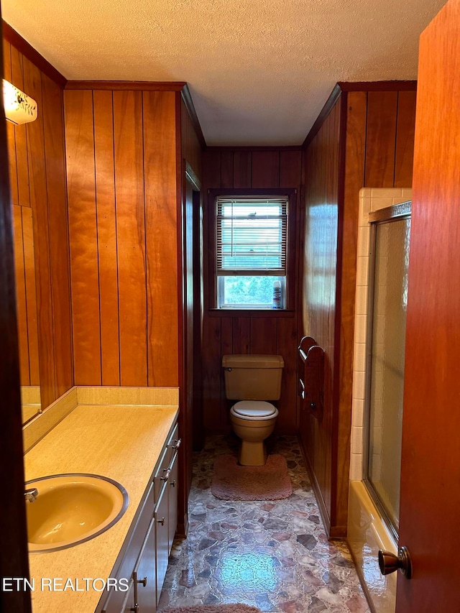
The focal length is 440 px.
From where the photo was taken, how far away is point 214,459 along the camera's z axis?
11.5 ft

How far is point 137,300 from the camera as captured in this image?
7.73 feet

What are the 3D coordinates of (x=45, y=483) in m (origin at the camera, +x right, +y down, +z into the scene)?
(-0.65, 0.62, 1.55)

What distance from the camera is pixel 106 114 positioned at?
2240 millimetres

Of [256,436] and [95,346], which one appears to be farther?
[256,436]

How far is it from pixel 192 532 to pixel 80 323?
139 centimetres

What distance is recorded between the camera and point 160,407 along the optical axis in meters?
2.37

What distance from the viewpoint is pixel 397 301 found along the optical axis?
1960 mm

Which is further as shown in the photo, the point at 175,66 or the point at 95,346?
the point at 95,346

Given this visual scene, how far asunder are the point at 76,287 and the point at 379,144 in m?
1.77

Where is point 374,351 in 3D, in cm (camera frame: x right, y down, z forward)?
(75, 23, 229)

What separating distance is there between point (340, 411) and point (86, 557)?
1.59m

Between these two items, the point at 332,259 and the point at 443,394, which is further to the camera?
the point at 332,259

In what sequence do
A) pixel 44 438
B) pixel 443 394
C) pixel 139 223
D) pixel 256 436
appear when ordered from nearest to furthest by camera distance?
pixel 443 394 → pixel 44 438 → pixel 139 223 → pixel 256 436

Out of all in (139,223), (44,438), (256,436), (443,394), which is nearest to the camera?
(443,394)

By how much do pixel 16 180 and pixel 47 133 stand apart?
435 millimetres

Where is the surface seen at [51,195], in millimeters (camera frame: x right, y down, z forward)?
(-858, -532, 2104)

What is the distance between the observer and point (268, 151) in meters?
3.63

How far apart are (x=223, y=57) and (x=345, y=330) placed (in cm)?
146

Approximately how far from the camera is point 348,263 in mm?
2344

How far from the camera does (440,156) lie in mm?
805

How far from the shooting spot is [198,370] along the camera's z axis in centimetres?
360

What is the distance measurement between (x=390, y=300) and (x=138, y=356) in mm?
1332
